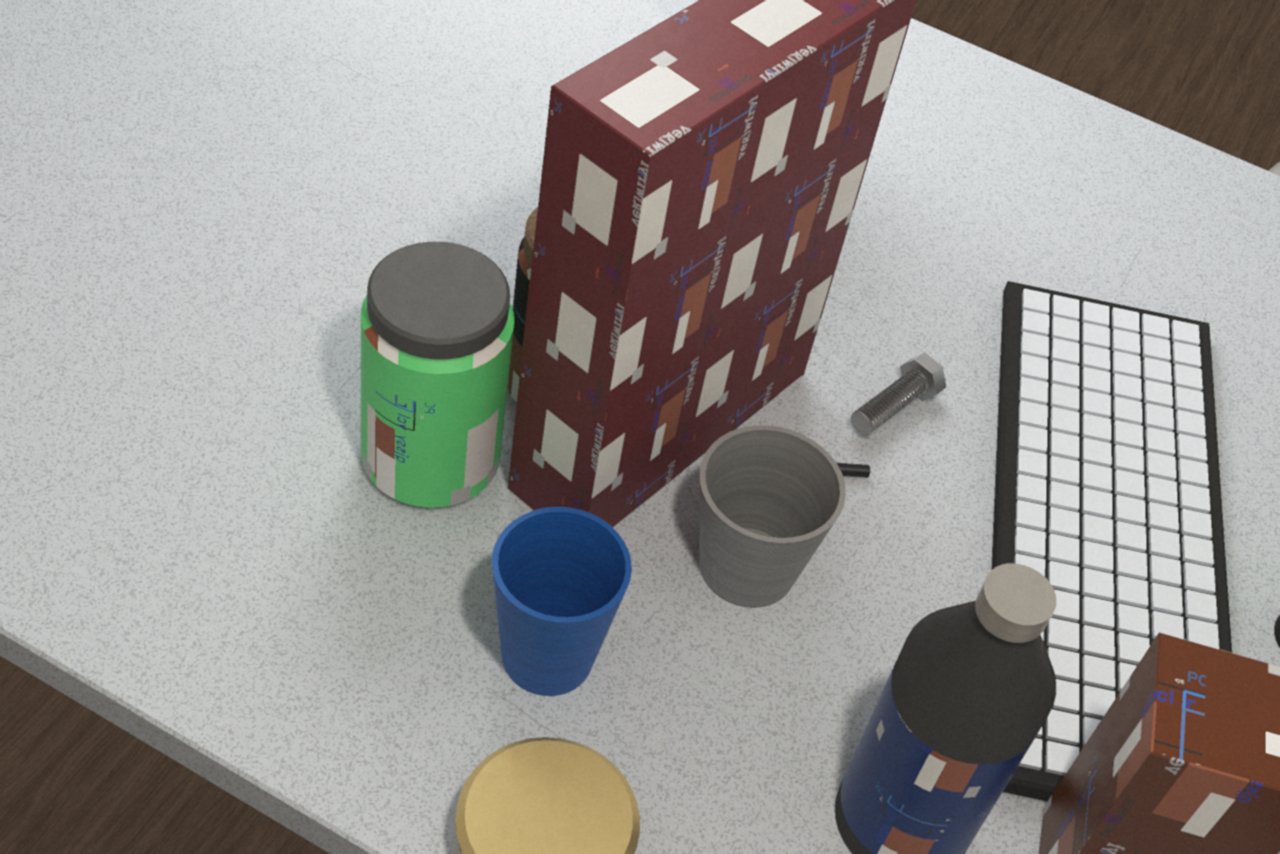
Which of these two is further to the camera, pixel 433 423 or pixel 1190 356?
pixel 1190 356

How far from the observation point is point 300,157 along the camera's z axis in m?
1.09

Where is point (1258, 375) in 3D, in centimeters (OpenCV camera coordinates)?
(38.8, -3.2, 107.1)

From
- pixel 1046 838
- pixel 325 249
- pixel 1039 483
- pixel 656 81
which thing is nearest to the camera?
pixel 656 81

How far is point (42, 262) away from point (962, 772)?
0.61 m

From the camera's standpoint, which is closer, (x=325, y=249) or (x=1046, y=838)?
(x=1046, y=838)

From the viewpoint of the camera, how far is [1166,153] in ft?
3.94

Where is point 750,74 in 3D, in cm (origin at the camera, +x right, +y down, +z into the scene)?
(4.8, -15.4, 74.5)

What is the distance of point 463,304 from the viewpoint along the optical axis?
840mm

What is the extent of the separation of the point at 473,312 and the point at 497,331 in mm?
15

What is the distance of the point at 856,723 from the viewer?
34.38 inches

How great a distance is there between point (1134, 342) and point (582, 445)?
1.275 ft

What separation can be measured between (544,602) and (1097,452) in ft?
1.12

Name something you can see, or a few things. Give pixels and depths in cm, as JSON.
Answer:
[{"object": "bolt", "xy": [901, 393], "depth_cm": 99.6}, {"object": "box", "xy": [690, 236], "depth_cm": 78.1}]

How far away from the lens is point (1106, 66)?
282.7 centimetres

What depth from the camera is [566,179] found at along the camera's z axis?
752 mm

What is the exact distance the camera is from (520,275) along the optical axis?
2.971 ft

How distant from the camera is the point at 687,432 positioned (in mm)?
931
